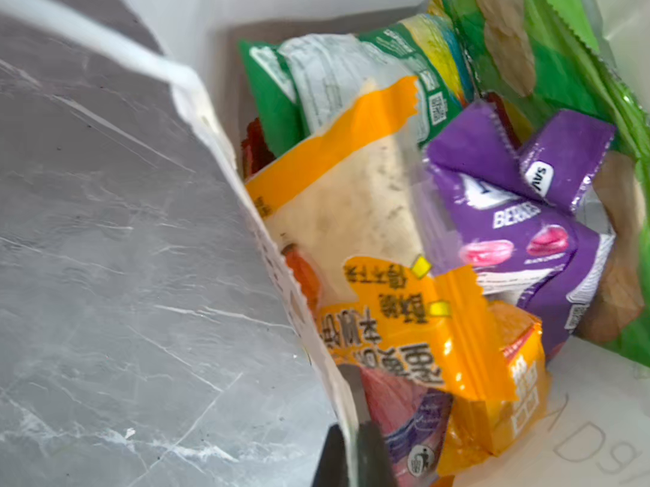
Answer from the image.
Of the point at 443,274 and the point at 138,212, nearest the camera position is the point at 443,274.
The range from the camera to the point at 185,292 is thirty-six centimetres.
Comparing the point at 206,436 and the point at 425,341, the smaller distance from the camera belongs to the point at 425,341.
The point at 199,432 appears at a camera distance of thirty-five centimetres.
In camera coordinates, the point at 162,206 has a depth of thirty-seven centimetres.
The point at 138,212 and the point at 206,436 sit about nineteen centimetres from each other.
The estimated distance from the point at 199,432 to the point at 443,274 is thirty-one centimetres.
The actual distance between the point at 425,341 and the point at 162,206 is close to thirty-two centimetres.
